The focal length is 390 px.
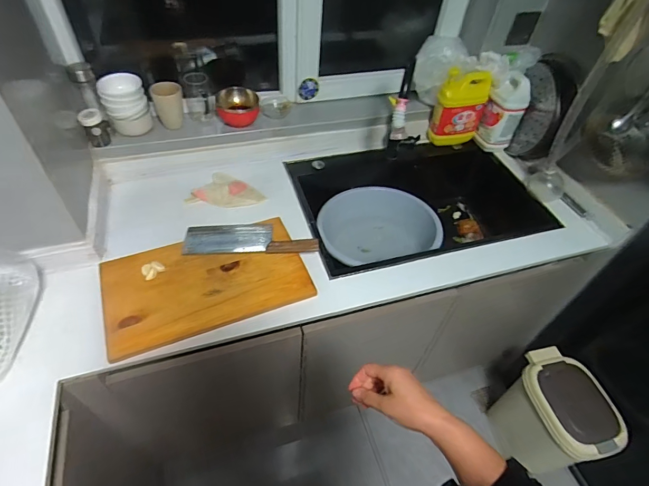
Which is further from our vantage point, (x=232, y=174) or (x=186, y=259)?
(x=232, y=174)

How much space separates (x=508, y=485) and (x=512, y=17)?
1.07m

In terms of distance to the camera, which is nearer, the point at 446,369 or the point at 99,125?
the point at 99,125

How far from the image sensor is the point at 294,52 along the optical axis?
3.480 ft

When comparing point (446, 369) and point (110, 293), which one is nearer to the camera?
point (110, 293)

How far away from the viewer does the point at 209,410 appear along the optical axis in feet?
4.52

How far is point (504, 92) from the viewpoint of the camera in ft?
3.54

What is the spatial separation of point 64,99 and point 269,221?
0.56 m

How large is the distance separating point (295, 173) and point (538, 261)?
777 millimetres

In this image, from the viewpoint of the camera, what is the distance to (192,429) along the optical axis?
1338mm

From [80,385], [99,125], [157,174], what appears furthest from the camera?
[157,174]

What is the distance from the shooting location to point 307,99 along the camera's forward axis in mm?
1163

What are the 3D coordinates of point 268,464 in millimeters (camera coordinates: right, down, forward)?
(-199, 782, 1369)

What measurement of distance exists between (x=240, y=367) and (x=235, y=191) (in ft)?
2.33

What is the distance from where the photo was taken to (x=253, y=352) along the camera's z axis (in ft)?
4.70

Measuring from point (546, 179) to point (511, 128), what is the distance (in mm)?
186

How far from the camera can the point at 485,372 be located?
1.49 m

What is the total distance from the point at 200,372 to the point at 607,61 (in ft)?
4.78

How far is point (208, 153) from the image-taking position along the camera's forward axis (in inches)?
44.49

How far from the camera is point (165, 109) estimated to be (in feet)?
3.30

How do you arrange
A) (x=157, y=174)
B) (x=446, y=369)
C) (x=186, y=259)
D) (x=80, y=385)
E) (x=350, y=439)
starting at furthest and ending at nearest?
(x=446, y=369), (x=350, y=439), (x=157, y=174), (x=186, y=259), (x=80, y=385)

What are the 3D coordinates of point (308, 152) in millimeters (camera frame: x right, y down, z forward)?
(-49, -285, 1222)

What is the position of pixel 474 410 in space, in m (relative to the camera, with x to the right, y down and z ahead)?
(0.567, 0.634, 1.463)
